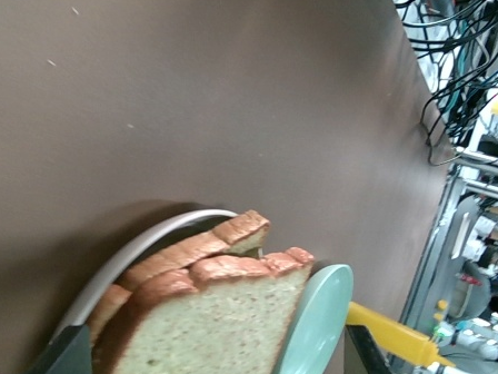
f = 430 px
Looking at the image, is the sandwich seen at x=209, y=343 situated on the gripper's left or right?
left
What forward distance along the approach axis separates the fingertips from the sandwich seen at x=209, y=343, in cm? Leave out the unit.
7.1
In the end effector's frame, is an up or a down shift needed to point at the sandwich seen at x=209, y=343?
down
